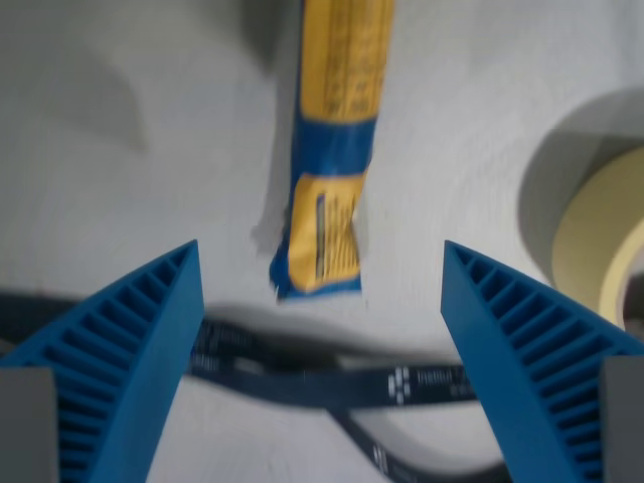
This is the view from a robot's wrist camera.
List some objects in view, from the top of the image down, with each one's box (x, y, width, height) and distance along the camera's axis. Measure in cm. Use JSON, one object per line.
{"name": "yellow and blue packet", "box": [270, 0, 124, 299], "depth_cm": 20.8}
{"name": "beige tape roll", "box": [552, 149, 92, 179], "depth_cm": 24.1}
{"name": "black lanyard strap", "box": [187, 321, 324, 162], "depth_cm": 28.0}

